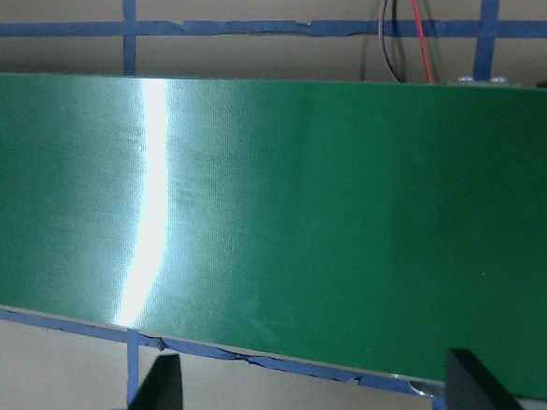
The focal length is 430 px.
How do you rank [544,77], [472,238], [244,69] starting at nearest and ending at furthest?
[472,238] < [544,77] < [244,69]

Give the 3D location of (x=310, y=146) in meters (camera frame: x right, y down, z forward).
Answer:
(0.019, -0.030, 0.222)

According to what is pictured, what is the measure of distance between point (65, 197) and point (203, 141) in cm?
9.7

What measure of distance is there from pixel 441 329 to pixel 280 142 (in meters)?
0.127

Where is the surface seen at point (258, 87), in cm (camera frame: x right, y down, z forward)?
(-0.8, -6.1, 22.3)

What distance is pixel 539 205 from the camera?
0.200m

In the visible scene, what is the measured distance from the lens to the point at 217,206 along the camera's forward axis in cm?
24.0

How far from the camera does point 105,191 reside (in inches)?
10.12

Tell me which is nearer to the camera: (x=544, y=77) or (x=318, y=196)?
(x=318, y=196)

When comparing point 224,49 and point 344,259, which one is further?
point 224,49

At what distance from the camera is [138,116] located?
243 millimetres

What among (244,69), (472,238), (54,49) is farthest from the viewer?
(54,49)

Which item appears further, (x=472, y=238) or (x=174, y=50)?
(x=174, y=50)

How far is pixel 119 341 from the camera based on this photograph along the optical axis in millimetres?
362

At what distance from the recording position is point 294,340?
0.239m

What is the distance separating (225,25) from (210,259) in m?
0.159

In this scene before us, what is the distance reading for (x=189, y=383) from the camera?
352 mm

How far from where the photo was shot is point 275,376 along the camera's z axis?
0.331 meters

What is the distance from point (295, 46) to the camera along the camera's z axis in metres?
0.282

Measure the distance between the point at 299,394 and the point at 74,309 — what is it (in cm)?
17.4

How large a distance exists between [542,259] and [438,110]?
0.087 m

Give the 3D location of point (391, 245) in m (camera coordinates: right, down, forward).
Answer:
(0.060, 0.021, 0.220)
